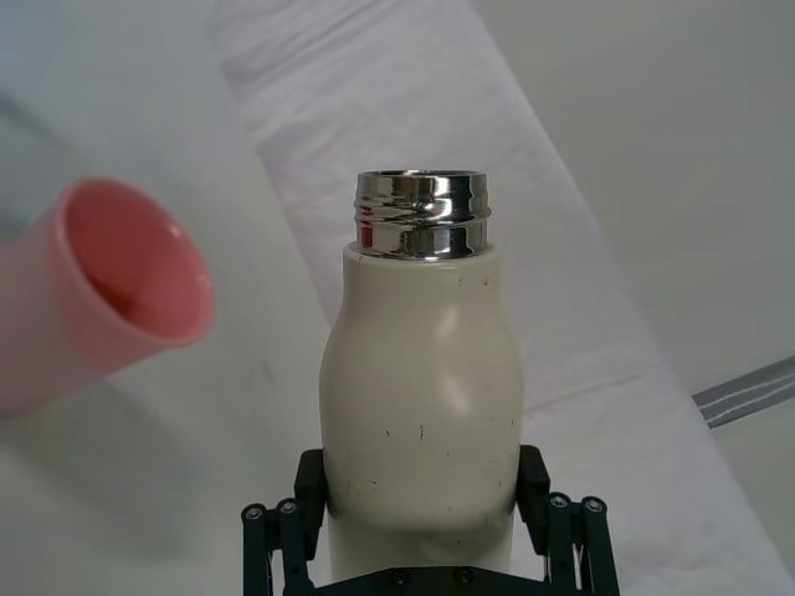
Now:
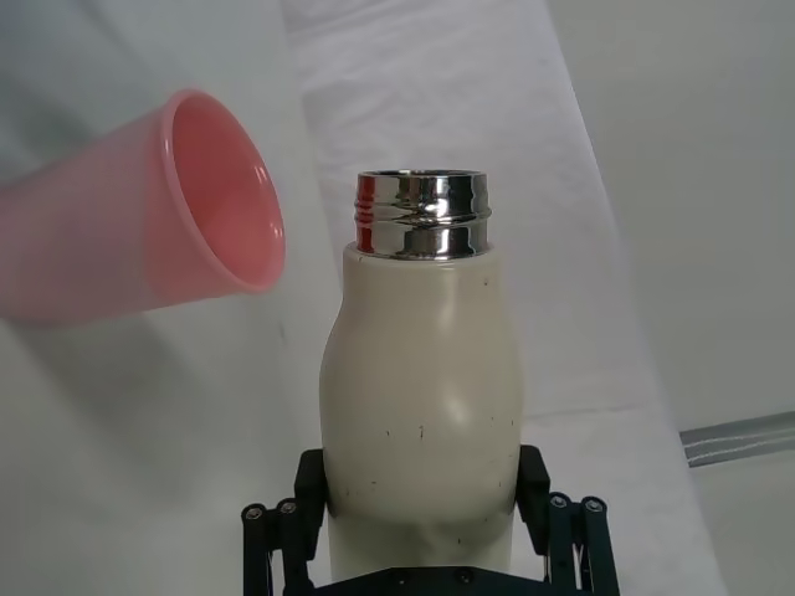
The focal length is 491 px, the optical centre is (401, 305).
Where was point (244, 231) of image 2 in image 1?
[173, 290]
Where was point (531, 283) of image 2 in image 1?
[511, 276]
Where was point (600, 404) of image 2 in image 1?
[603, 381]
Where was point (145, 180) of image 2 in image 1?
[48, 268]
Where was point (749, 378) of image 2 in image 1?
[759, 324]
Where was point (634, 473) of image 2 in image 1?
[650, 443]
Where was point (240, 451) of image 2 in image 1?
[234, 494]
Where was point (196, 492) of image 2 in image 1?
[190, 540]
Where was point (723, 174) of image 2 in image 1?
[688, 129]
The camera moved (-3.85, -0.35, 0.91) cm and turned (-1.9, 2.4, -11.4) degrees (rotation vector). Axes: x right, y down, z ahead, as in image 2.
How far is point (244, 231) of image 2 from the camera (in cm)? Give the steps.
In image 1: (173, 290)
Lens distortion: small
Corrected for the turn = (173, 290) rotated by (1.9, -2.4, 11.4) degrees = (156, 225)
Shift in x = 156 - 244 = -88 px
Pixels from centre = 156 - 401 = -245 px
Depth = (focal length * move right - pixels from centre * move ahead) / shift = (491 * (-3.85) - (-245) * 0.91) / (-88) = (-1890.35 - (-222.95)) / (-88) = -1667.4 / (-88) = 18.9 cm
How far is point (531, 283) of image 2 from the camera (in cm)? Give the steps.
In image 1: (511, 276)
Lens distortion: small
Corrected for the turn = (511, 276) rotated by (1.9, -2.4, 11.4) degrees = (495, 280)
Shift in x = 495 - 531 = -36 px
Pixels from centre = 495 - 401 = 94 px
Depth = (focal length * move right - pixels from centre * move ahead) / shift = (491 * (-3.85) - 94 * 0.91) / (-36) = (-1890.35 - 85.54) / (-36) = -1975.89 / (-36) = 54.9 cm
